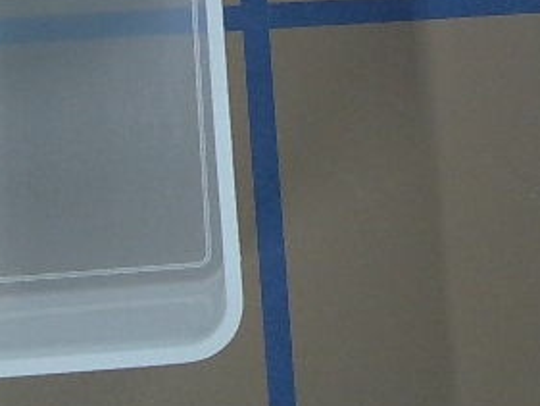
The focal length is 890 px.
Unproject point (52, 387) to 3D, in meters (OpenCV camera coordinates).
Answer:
(-0.078, 0.066, 0.342)

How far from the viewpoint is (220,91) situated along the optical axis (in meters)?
0.238

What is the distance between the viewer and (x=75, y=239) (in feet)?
1.117

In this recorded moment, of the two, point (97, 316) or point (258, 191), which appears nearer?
point (97, 316)

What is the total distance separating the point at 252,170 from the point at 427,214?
69 millimetres

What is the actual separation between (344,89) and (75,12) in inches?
4.11

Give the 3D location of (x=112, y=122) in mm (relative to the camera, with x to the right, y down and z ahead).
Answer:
(-58, -30, 340)

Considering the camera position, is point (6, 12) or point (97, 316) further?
point (6, 12)

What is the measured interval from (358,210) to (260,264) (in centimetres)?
4.2

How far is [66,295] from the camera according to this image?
0.340 meters

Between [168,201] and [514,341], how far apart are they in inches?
5.57

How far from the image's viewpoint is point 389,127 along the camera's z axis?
33.9cm

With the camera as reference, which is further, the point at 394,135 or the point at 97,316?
the point at 394,135

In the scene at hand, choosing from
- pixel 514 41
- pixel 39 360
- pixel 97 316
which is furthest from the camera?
pixel 514 41

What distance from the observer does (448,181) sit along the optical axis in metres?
0.339

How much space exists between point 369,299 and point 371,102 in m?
0.074

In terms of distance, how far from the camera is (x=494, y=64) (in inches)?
13.28

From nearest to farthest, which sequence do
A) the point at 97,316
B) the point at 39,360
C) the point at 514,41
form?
the point at 39,360 → the point at 97,316 → the point at 514,41

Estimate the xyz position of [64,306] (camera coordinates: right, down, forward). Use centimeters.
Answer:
(-7.4, 3.7, 34.0)

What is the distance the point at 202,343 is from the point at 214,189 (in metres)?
0.108

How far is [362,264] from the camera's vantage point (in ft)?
1.115

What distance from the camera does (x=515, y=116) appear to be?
33.8cm

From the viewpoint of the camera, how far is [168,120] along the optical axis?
339 mm
